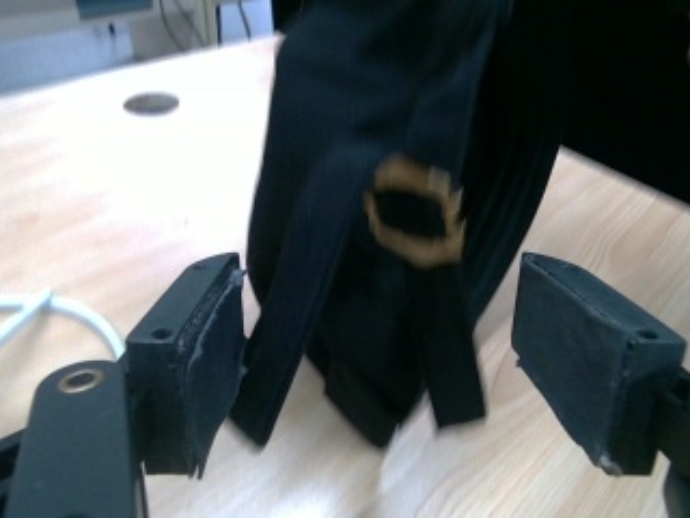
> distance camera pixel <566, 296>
Depth: 8.4 centimetres.
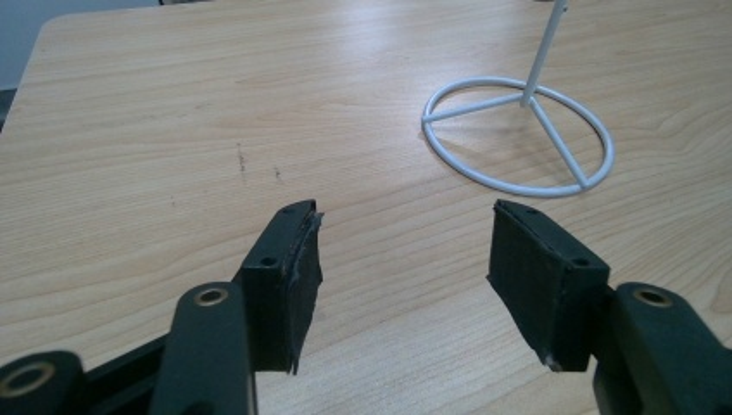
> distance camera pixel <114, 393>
Depth: 6.1 centimetres.
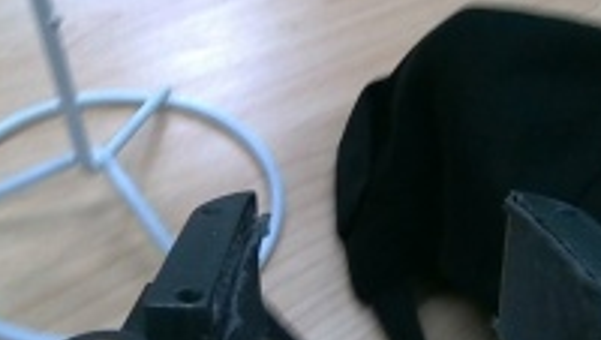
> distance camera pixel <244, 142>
Depth: 29.3 centimetres.
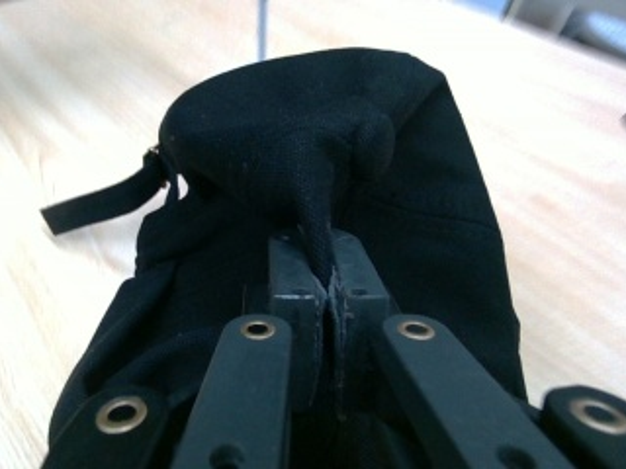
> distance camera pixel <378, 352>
Depth: 7.4 centimetres.
